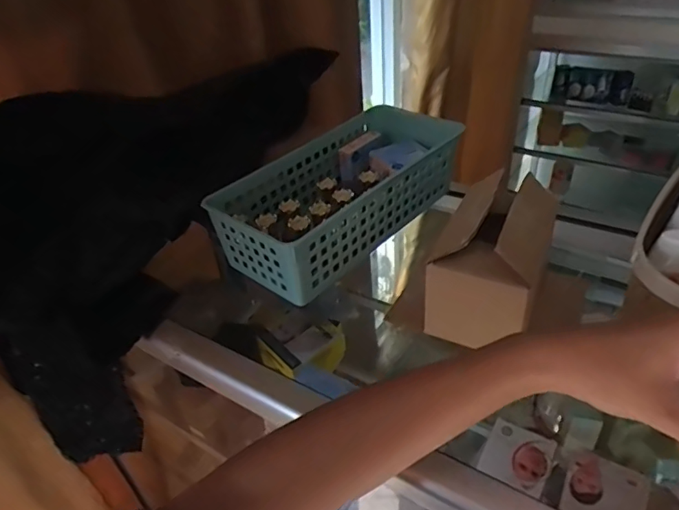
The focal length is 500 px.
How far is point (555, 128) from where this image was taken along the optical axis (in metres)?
1.835

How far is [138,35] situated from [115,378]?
0.580 m

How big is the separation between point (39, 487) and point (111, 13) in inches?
26.79

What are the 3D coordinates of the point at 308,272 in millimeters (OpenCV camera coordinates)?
(-29, 17, 477)

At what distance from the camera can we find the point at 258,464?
31.8 centimetres

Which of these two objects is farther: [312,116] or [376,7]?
[376,7]

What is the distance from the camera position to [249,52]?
0.793m

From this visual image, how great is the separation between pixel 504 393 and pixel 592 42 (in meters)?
1.670

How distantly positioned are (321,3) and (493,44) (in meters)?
0.779

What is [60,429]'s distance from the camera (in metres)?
0.564

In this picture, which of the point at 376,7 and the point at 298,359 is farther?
the point at 376,7

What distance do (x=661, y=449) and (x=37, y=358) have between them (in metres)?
0.682

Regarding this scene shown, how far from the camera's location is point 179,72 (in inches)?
39.82

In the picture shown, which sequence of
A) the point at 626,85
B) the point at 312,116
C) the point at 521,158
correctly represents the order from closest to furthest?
the point at 312,116
the point at 626,85
the point at 521,158

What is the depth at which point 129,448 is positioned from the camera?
0.568 meters

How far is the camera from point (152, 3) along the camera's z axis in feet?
2.605

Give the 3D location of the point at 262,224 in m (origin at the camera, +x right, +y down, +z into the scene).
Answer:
(-0.079, -0.031, 0.520)

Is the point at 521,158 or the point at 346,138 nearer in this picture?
the point at 346,138

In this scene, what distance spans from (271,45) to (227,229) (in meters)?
0.429

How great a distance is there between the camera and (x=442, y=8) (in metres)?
1.100

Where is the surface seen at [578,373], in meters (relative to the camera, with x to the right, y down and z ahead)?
(0.139, 0.069, 0.294)

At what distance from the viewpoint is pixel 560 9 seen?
158.0 cm

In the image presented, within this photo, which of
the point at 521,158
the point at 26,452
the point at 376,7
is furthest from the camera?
the point at 521,158
